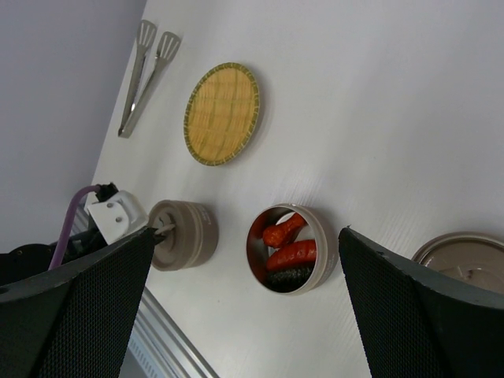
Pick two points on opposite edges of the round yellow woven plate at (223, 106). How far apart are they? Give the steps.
Actual size ~ 17.7 cm
Edge pixels: (205, 164), (238, 64)
Apparent size = sqrt((238 - 205)**2 + (164 - 64)**2) = 105 px
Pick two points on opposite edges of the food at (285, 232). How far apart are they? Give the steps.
Actual size ~ 2.7 cm
Edge pixels: (280, 223), (290, 241)
Apparent size = sqrt((290 - 280)**2 + (241 - 223)**2) = 21 px
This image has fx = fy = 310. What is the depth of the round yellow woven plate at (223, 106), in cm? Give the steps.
Distance = focal length * actual size / apparent size = 310 * 17.7 / 105 = 52.3 cm
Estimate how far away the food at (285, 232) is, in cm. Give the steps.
Distance = focal length * actual size / apparent size = 310 * 2.7 / 21 = 39.9 cm
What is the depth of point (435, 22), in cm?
34.8
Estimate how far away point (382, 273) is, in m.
0.102
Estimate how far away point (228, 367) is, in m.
0.488
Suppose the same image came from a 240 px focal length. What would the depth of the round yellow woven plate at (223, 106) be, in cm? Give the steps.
Distance = focal length * actual size / apparent size = 240 * 17.7 / 105 = 40.5 cm
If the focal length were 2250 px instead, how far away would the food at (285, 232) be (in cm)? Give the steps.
Distance = focal length * actual size / apparent size = 2250 * 2.7 / 21 = 289.3 cm
